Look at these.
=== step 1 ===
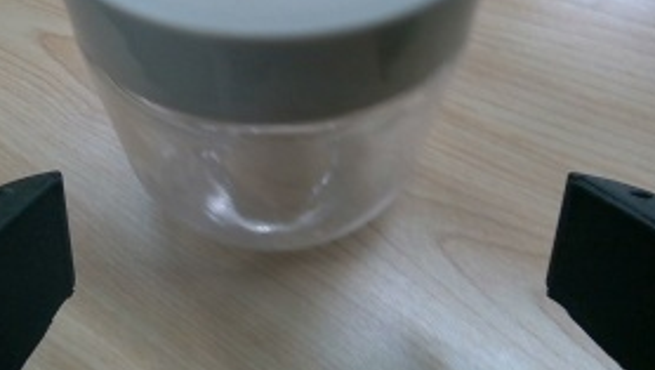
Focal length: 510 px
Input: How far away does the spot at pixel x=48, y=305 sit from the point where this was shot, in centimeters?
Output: 7.7 cm
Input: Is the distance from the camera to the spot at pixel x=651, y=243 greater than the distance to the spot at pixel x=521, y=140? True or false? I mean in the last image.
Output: false
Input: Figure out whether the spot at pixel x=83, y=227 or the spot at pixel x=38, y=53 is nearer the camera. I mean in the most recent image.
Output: the spot at pixel x=83, y=227
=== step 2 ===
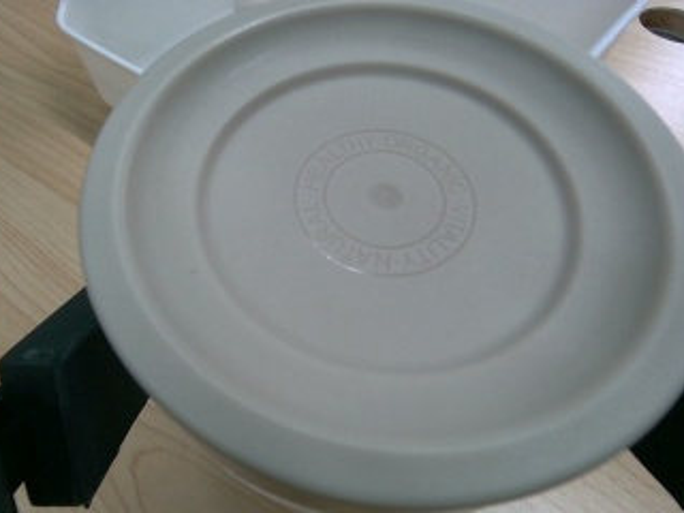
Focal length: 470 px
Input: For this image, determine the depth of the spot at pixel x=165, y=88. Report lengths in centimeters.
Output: 7.9 cm
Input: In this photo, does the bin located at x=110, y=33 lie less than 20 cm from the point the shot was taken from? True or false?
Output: false
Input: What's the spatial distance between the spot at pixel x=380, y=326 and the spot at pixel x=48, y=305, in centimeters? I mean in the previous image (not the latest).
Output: 8.4 cm
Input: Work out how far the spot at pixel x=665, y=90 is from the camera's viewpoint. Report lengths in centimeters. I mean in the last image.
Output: 28.9 cm
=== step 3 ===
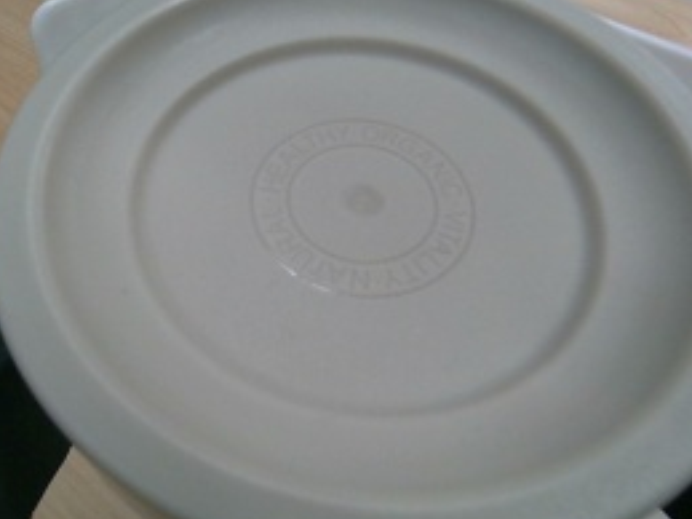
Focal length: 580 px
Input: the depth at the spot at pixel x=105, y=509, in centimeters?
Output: 17.1 cm
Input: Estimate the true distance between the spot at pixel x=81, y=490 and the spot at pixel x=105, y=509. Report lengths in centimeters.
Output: 1.0 cm
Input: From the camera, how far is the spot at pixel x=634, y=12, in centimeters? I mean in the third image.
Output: 39.4 cm
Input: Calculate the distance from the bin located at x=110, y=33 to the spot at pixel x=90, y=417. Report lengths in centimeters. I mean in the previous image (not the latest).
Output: 24.2 cm
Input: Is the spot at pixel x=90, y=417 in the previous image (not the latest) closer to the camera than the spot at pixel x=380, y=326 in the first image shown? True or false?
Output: true
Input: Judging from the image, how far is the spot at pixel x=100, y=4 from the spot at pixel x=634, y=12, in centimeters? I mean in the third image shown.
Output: 34.0 cm
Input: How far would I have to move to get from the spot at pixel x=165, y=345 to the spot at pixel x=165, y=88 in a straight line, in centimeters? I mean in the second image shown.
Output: 4.6 cm
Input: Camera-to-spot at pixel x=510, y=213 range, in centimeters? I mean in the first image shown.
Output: 15.5 cm
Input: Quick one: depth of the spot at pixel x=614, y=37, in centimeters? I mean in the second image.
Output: 14.2 cm
